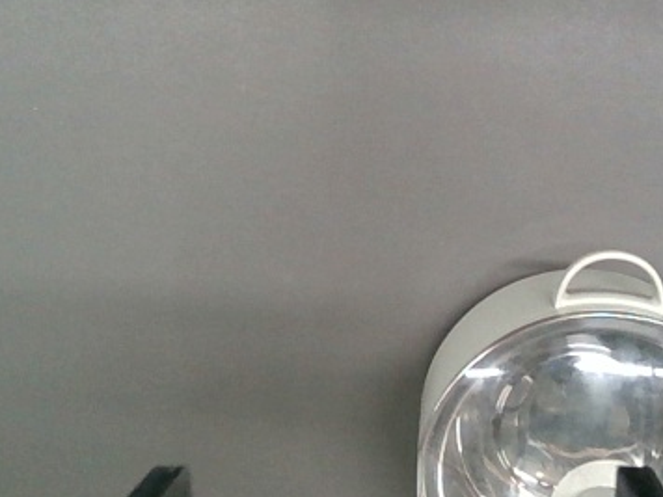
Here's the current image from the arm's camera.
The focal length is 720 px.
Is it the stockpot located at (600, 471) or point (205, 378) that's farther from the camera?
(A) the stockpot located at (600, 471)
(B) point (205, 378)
B
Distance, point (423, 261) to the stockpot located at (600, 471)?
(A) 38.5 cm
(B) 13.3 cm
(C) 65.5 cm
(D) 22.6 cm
D
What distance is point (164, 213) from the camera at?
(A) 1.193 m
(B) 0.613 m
B
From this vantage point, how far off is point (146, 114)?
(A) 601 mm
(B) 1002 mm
A
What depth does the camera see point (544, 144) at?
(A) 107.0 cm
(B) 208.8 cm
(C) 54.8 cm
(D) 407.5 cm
C
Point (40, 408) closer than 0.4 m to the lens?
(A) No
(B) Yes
A
